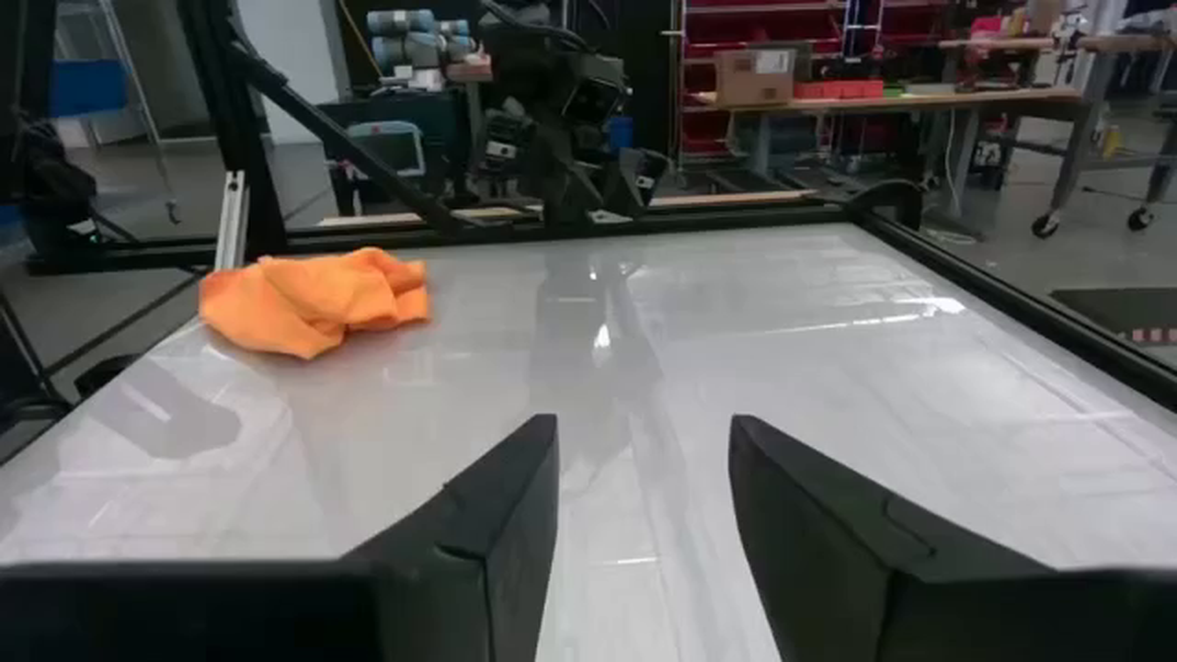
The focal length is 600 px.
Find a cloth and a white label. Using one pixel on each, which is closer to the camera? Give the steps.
Cloth: at (284, 306), depth ≈ 47.5 cm
White label: at (775, 63), depth ≈ 299.0 cm
Depths: 47.5 < 299.0
Answer: cloth
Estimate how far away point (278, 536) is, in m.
0.304
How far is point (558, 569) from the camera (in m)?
0.277
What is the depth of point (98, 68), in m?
3.192
